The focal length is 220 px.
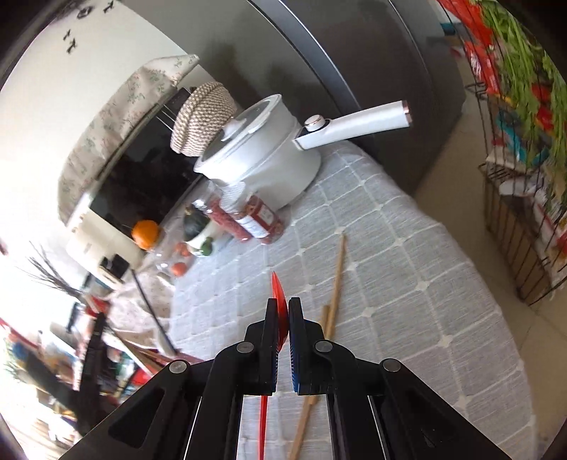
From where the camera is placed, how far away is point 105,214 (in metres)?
0.48

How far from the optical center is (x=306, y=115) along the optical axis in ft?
1.77

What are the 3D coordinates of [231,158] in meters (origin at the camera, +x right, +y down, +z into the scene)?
(-0.091, -0.153, 0.339)

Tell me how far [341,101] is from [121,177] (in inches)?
23.87

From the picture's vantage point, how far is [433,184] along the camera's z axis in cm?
57.9

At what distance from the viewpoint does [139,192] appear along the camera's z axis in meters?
0.52

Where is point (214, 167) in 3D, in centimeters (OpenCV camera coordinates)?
(-12.6, -14.5, 35.5)

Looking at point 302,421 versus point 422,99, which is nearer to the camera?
point 302,421

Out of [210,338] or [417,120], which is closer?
[210,338]

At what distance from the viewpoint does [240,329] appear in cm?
34.8

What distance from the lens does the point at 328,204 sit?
376 millimetres

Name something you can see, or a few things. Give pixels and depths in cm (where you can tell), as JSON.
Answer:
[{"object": "grey checked worktop", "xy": [408, 283], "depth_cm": 22.4}, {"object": "thin red plastic utensil", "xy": [279, 294]}]

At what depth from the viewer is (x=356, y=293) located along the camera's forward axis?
26.2cm

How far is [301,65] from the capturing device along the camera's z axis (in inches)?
14.27

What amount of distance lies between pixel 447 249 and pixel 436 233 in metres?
0.03

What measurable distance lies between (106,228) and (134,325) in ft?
1.25

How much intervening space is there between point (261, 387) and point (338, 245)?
0.899 feet

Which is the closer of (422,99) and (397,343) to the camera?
(397,343)
